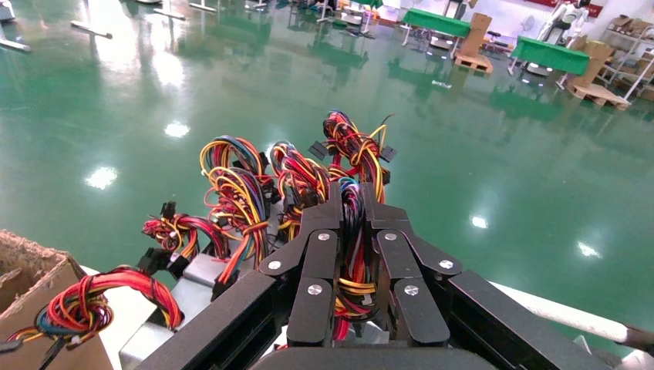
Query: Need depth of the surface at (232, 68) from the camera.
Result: Roughly 3.29 meters
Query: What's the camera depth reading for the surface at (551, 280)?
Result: Roughly 1.91 meters
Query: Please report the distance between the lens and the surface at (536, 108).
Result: Roughly 4.08 meters
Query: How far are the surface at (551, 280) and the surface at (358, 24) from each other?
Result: Roughly 5.01 meters
